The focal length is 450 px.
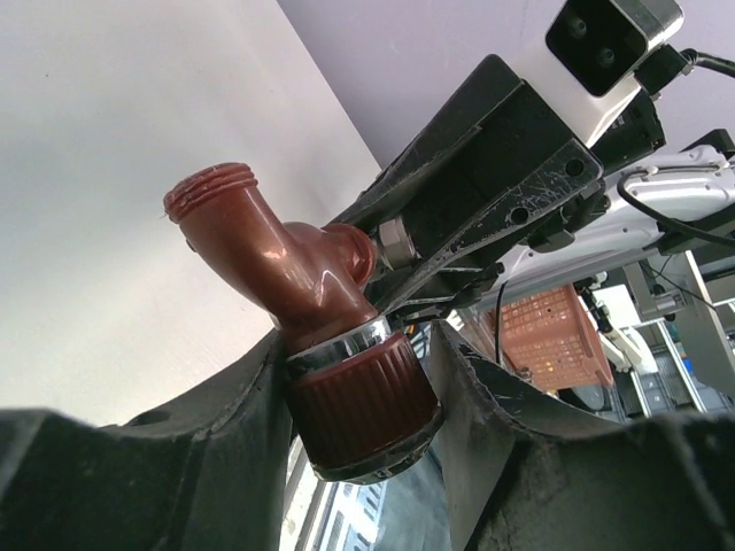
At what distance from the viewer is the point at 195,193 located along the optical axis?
0.10 m

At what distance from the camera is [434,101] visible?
2.424 feet

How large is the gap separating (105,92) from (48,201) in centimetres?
11.4

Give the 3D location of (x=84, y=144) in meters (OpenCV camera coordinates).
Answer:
(-0.197, -0.091, 0.304)

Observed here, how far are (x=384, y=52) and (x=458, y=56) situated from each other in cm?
11.8

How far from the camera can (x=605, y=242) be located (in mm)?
504

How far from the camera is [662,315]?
3.095ft

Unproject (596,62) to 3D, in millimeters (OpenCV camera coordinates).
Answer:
(106, -100, 207)

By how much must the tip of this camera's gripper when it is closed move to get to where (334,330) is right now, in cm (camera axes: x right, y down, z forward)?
(-0.7, -0.5, -3.5)

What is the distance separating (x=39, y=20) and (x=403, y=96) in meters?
0.53

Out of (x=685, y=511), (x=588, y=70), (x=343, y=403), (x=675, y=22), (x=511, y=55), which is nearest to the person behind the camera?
(x=685, y=511)

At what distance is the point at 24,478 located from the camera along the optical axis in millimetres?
36

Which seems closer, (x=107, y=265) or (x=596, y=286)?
(x=107, y=265)

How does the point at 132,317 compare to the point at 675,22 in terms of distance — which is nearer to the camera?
the point at 675,22

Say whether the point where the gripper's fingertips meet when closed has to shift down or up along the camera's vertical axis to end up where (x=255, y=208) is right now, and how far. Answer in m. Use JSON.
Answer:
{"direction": "up", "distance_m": 0.034}

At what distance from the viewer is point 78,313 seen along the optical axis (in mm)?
261

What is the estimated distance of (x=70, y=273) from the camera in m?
0.27

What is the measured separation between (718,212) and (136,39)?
0.57m

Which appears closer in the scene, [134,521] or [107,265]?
[134,521]

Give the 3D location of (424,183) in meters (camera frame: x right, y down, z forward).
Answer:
(0.027, -0.047, 0.224)

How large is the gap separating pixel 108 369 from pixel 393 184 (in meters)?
0.20

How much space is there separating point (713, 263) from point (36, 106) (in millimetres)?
1067

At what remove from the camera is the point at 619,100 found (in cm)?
21.3

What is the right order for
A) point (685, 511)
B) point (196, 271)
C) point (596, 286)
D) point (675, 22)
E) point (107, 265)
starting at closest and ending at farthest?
point (685, 511), point (675, 22), point (107, 265), point (196, 271), point (596, 286)

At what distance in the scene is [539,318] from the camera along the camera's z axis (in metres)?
0.91

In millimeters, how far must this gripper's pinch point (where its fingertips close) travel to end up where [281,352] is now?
38

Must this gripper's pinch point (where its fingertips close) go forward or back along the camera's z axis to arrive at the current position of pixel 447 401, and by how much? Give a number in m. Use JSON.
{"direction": "back", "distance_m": 0.037}
